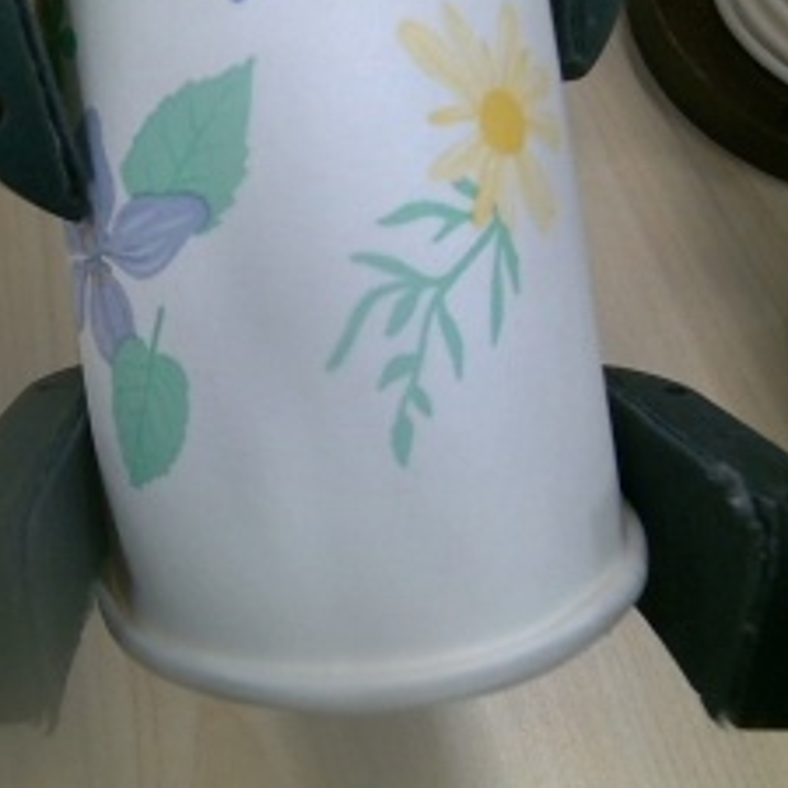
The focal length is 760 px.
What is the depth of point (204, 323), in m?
0.057
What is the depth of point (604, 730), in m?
0.137
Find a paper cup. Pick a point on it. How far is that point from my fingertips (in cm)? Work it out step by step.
Where the fingertips would meet: pixel (342, 411), depth: about 11.2 cm
Paper cup: pixel (379, 534), depth: about 5.7 cm
Forward = object depth - fingertip depth = 5.7 - 11.2 = -5.5 cm
Right of the fingertips: about -0.2 cm
Down from the fingertips: about 0.6 cm
Distance = sqrt(forward^2 + right^2 + down^2) = sqrt((-5.5)^2 + (-0.2)^2 + 0.6^2) = 5.5 cm
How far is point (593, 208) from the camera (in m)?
0.175
